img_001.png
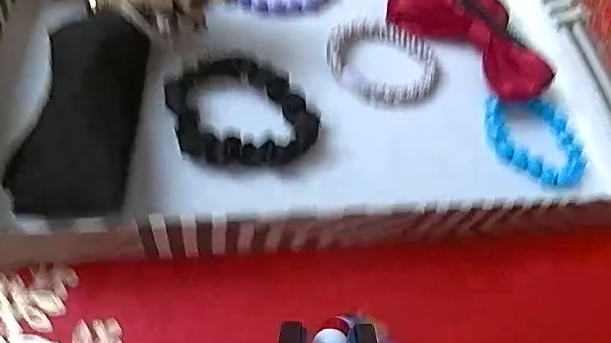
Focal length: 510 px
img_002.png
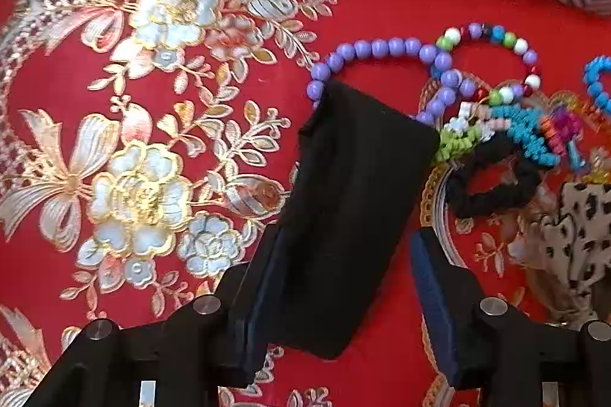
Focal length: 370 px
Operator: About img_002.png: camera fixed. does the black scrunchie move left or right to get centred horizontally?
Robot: Left
